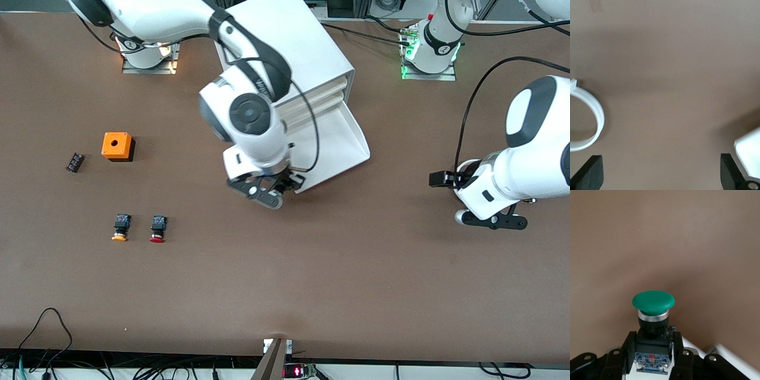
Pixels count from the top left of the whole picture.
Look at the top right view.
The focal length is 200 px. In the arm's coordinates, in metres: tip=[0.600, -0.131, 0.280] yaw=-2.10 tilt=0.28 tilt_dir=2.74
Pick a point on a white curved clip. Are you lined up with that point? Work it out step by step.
White curved clip: at (600, 118)
Spot straight below the gripper: (665, 65)
Gap right in the image ≈ -0.154 m
Gap up in the image ≈ -0.119 m
Image right, in the arm's axes = (cos(yaw), sin(yaw)) = (cos(-2.10), sin(-2.10)) = (-0.505, -0.863)
Image up, in the arm's axes = (-sin(yaw), cos(yaw)) = (0.863, -0.505)
Move = gap right · image right + gap up · image up = -0.154 · (-0.505, -0.863) + (-0.119) · (0.863, -0.505) = (-0.025, 0.193) m
New position = tip + move = (0.600, -0.131) + (-0.025, 0.193) = (0.575, 0.062) m
Distance to move = √((-0.025)² + 0.193²) = 0.195 m
Lined up (within 0.02 m)? 0.195 ≥ 0.02, so no
